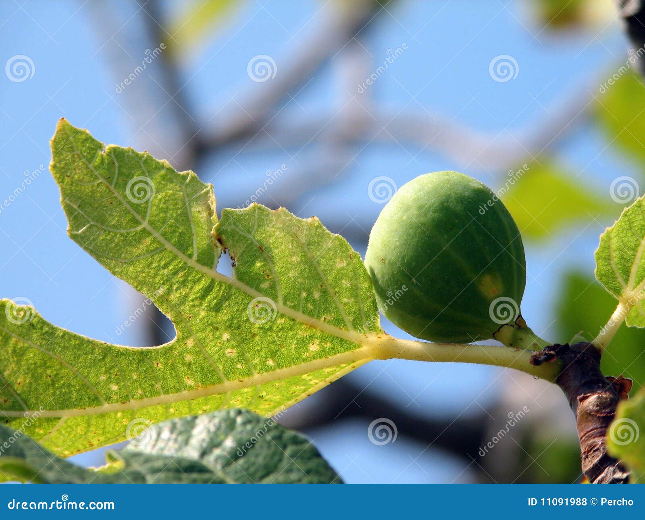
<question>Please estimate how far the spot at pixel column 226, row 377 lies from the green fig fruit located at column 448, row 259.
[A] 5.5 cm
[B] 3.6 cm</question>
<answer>A</answer>
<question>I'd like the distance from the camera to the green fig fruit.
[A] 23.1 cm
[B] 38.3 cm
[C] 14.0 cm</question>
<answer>A</answer>
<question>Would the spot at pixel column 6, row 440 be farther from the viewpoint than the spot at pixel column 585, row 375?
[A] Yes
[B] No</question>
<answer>B</answer>
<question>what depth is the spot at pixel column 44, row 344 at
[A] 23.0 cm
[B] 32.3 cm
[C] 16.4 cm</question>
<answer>A</answer>
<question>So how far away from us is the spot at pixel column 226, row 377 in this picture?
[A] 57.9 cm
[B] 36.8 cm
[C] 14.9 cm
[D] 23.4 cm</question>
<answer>D</answer>
